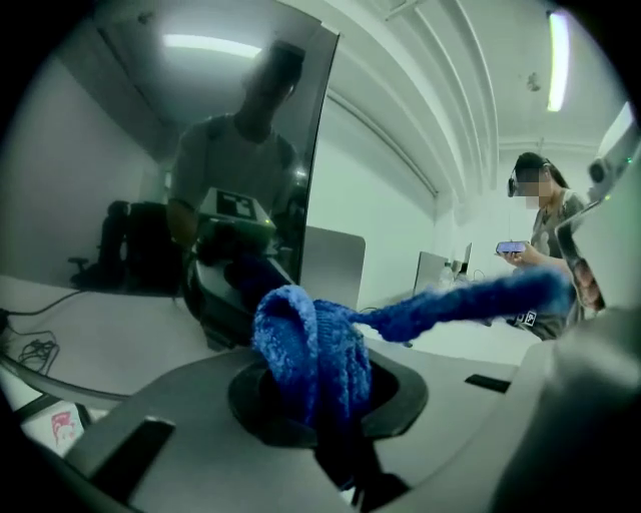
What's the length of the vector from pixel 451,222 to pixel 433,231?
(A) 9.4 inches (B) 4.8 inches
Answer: A
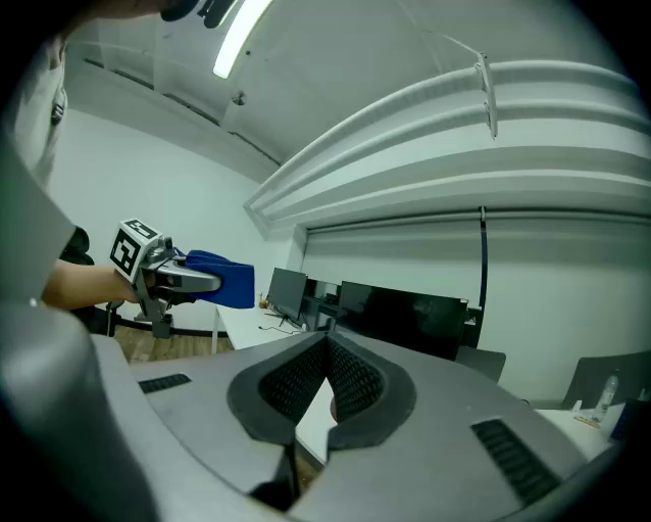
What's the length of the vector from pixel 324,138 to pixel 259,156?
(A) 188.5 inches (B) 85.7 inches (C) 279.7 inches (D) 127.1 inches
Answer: B
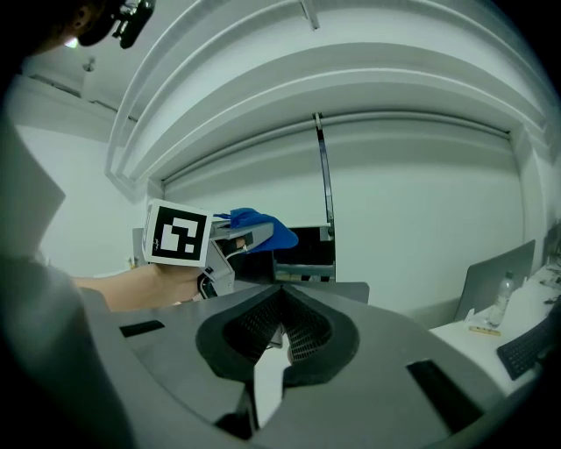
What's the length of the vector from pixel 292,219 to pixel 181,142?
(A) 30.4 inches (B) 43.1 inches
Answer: B
